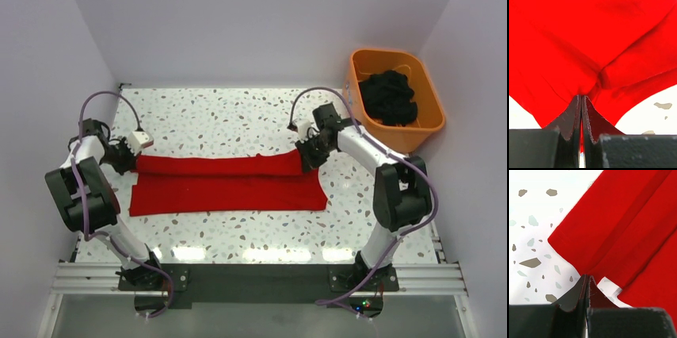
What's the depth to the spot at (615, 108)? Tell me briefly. 0.207m or so.
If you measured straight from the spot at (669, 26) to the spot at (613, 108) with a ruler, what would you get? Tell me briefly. Straight line: 0.103m.
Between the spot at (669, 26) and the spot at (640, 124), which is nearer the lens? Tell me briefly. The closer one is the spot at (669, 26).
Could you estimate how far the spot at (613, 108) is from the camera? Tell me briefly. Maybe 0.207m.
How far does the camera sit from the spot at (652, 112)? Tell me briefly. Close to 0.213m.
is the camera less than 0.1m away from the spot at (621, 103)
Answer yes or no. No.
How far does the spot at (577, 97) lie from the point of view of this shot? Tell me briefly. Looks like 0.138m.
